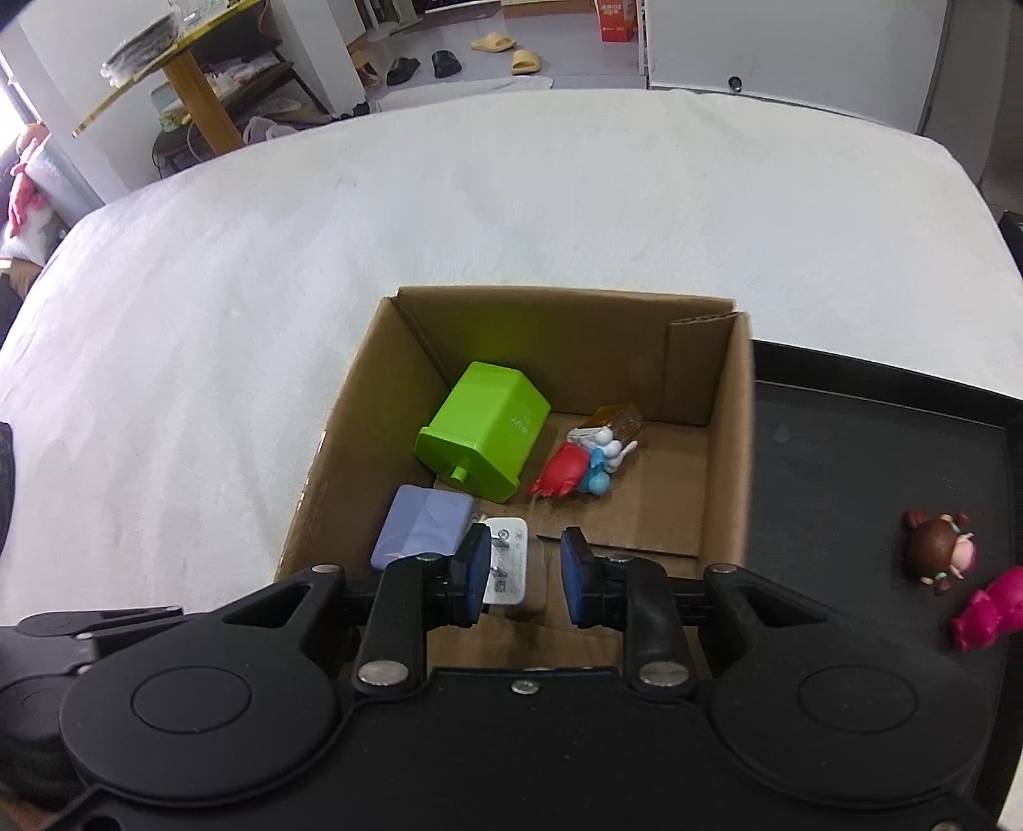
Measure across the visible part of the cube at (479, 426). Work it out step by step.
Actual size ≈ 4.7 cm
Opposite edges: (439, 409), (532, 448)
Size in pixels = sqrt((532 - 439)^2 + (448 - 409)^2) = 101 px
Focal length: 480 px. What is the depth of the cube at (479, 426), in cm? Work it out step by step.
Distance from the camera = focal length * actual size / size in pixels = 480 * 4.7 / 101 = 22.3 cm
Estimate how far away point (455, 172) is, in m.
0.41
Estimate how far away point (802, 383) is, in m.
0.24
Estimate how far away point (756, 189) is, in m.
0.33
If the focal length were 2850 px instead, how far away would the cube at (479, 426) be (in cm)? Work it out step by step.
Distance from the camera = focal length * actual size / size in pixels = 2850 * 4.7 / 101 = 132.6 cm
